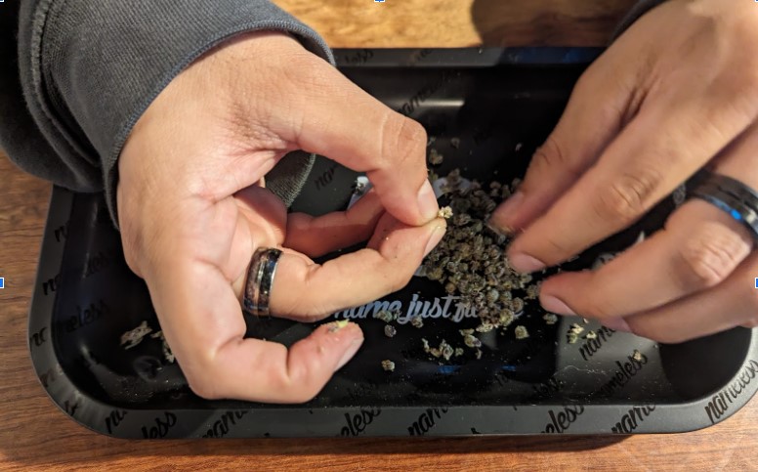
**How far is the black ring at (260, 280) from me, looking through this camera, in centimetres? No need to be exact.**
22 centimetres

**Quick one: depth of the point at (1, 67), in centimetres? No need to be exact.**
22 centimetres

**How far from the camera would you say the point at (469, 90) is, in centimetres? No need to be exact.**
28 centimetres

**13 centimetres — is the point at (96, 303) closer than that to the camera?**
no

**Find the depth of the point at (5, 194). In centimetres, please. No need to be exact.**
27 centimetres

